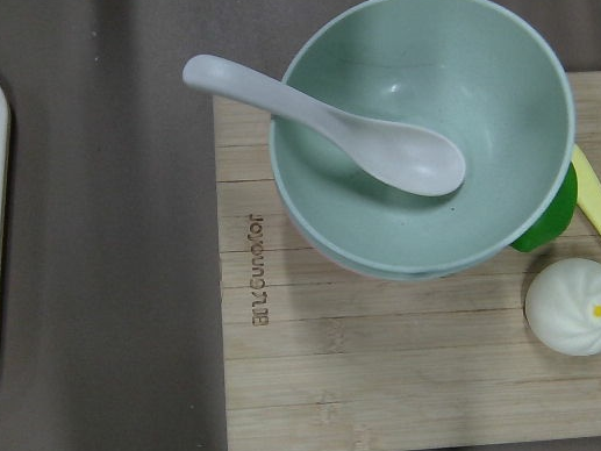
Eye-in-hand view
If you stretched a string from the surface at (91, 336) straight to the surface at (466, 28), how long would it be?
0.283 m
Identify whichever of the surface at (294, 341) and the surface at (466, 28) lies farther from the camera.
the surface at (294, 341)
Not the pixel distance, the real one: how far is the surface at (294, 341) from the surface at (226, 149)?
0.130 m
